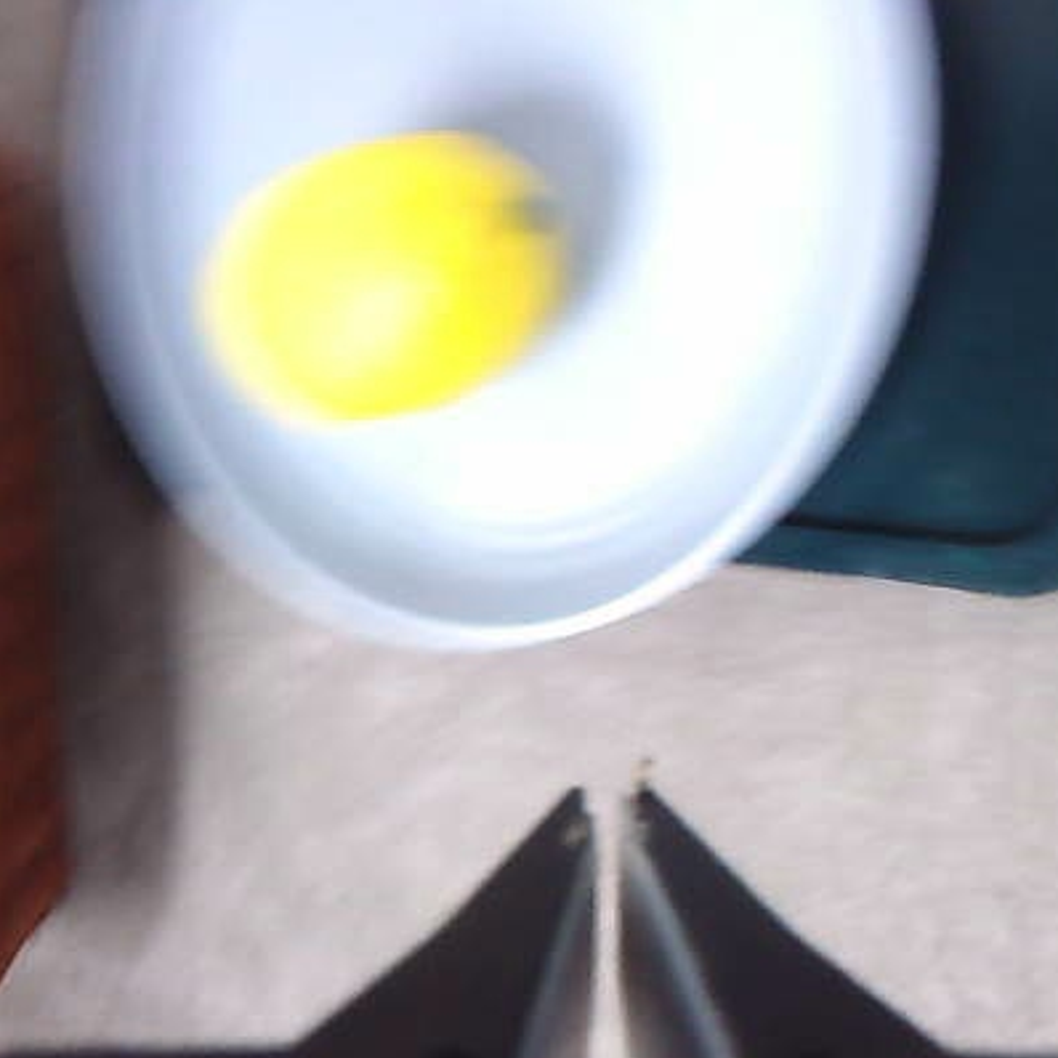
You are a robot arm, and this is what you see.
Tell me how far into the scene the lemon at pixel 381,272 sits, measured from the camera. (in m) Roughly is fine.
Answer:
Its depth is about 0.22 metres.
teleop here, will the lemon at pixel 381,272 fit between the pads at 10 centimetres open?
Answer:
yes
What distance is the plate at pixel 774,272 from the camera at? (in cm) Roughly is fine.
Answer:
Maybe 23 centimetres.
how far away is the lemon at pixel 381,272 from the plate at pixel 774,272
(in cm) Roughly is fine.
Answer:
8 centimetres
